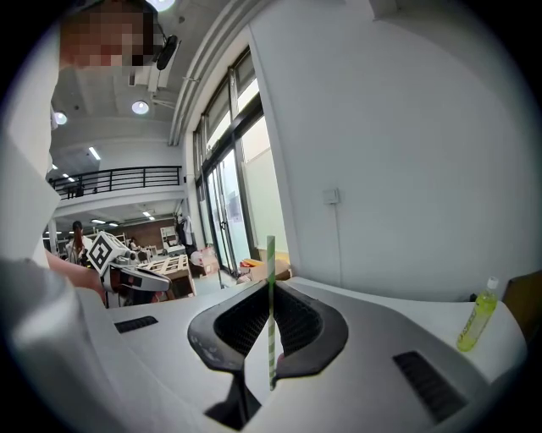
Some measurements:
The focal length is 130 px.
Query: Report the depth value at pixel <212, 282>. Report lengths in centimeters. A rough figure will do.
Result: Maybe 230 centimeters.
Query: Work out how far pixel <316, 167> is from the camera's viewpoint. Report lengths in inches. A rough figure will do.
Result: Roughly 28 inches.
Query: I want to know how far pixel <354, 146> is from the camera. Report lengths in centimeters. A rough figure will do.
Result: Maybe 53 centimeters.
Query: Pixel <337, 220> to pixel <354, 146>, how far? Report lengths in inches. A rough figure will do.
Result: The distance is about 16 inches.
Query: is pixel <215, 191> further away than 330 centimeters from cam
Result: no
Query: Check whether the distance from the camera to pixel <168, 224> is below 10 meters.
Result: yes
